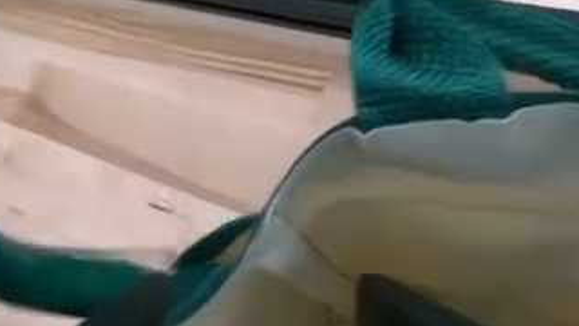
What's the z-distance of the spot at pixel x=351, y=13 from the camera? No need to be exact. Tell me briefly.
The spot at pixel x=351, y=13 sits 28 cm from the camera.
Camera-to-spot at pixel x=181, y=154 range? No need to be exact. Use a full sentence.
As far as I can tell, the spot at pixel x=181, y=154 is 30 cm from the camera.
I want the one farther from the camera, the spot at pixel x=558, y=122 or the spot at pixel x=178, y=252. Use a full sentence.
In this photo, of the spot at pixel x=558, y=122 and the spot at pixel x=178, y=252, the more distant one is the spot at pixel x=178, y=252.
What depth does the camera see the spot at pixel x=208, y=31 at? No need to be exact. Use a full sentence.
The spot at pixel x=208, y=31 appears at a camera distance of 32 cm.
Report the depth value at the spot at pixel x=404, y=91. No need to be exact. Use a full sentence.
From the lens, the spot at pixel x=404, y=91 is about 10 cm away.
